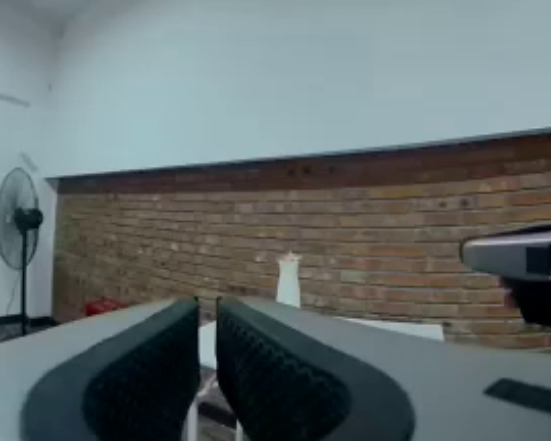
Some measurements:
How far away does the point at 284,64 sit from the point where this was shot? Answer in feet. Return JSON.
Answer: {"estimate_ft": 4.4}
What's the depth to the point at 47,39? Answer in feet. Return JSON.
Answer: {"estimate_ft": 7.2}
I need to know: is the point at 262,68 nearer the camera than the point at 96,17 is? Return JSON.
Answer: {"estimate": true}
